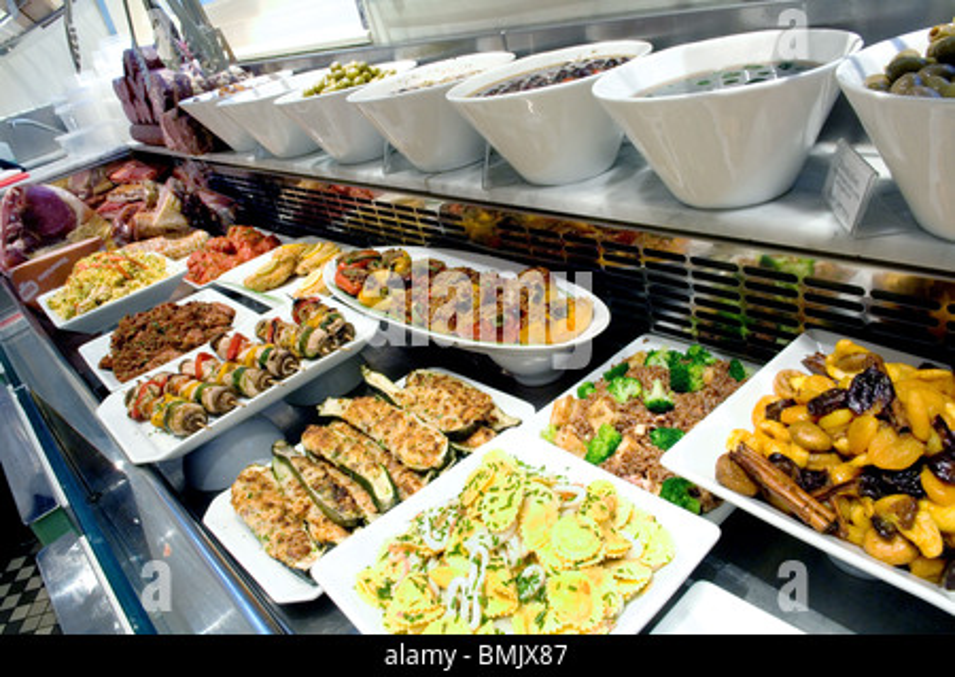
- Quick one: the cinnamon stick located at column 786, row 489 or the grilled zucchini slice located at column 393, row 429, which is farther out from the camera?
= grilled zucchini slice
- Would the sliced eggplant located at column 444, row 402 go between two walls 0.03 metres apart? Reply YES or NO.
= NO
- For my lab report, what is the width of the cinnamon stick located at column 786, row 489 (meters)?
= 0.018
